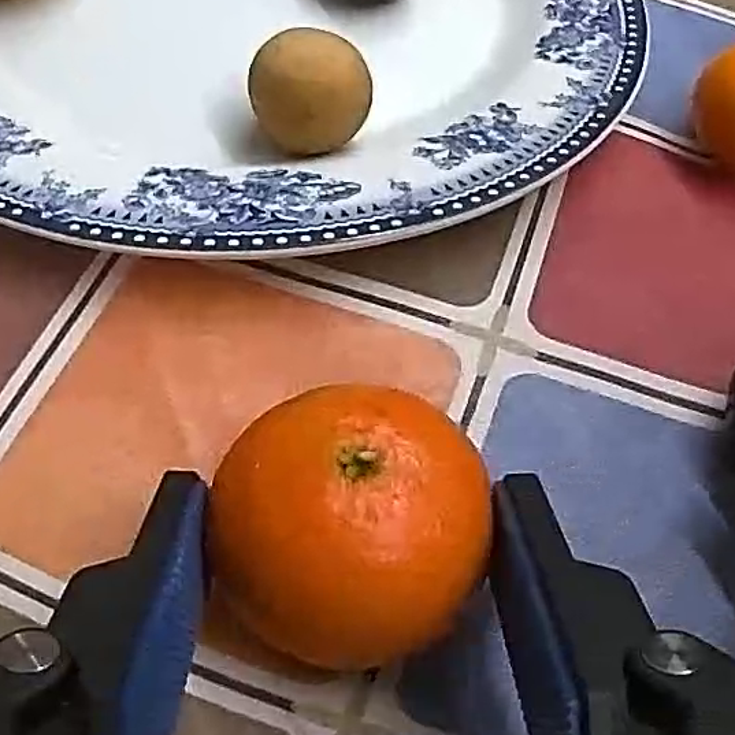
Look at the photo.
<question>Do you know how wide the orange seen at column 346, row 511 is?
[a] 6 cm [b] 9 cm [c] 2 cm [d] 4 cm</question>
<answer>d</answer>
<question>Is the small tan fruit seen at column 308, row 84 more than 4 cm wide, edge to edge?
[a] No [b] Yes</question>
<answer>a</answer>
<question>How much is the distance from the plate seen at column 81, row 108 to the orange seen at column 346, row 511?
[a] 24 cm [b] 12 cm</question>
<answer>b</answer>
